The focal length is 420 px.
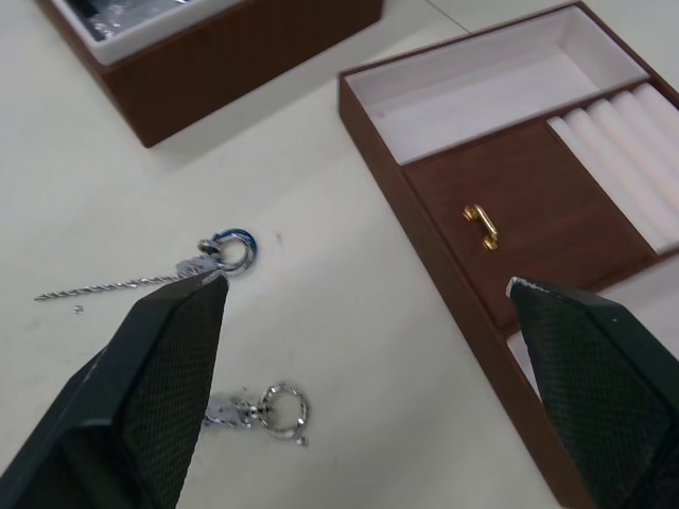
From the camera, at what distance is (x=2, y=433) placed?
0.538ft

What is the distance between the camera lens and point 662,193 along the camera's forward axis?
19.1 centimetres

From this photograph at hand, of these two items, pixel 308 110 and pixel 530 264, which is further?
pixel 308 110

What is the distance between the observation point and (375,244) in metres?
0.204

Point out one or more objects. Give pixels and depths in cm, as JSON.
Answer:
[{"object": "tray", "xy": [500, 202], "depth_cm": 18.1}, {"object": "pin", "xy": [228, 251], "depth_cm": 19.7}]

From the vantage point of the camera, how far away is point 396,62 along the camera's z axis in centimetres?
21.2

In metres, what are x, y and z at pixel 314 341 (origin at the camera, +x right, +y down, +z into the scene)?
(-0.011, 0.040, 0.183)

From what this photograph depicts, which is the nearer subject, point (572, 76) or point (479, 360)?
point (479, 360)

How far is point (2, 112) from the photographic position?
231mm

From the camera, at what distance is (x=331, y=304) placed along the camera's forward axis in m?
0.190

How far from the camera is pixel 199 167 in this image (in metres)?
0.221

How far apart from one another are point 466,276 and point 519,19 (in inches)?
6.20

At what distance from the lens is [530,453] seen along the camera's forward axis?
16.4 centimetres

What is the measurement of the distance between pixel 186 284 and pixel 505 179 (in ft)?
0.497

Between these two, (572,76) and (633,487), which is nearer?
(633,487)

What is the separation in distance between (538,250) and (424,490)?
0.348 ft

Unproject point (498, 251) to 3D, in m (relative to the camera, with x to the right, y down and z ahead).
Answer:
(0.065, 0.000, 0.170)

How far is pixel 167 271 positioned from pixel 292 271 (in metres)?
0.059
